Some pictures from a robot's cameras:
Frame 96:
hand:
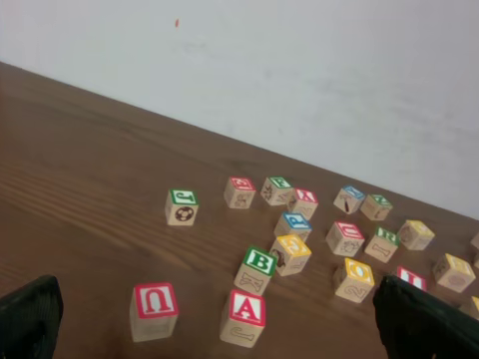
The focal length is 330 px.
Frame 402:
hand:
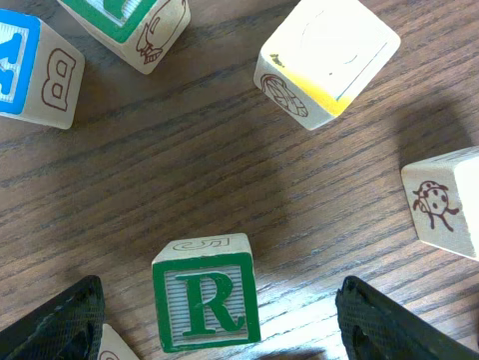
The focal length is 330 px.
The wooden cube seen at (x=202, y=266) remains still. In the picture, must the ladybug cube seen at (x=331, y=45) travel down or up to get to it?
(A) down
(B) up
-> (A)
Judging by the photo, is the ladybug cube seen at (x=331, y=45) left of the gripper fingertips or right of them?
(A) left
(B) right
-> (B)
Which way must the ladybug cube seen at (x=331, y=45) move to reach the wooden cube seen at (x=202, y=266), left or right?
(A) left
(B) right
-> (A)
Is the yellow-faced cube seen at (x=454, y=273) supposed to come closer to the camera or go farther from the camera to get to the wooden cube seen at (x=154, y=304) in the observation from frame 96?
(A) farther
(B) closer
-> (B)
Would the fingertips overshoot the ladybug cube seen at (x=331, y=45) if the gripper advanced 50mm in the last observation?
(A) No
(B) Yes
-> (B)
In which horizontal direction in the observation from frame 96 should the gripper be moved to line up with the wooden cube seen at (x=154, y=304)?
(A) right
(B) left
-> (B)
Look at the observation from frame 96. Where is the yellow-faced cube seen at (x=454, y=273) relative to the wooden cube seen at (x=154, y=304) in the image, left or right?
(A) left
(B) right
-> (B)
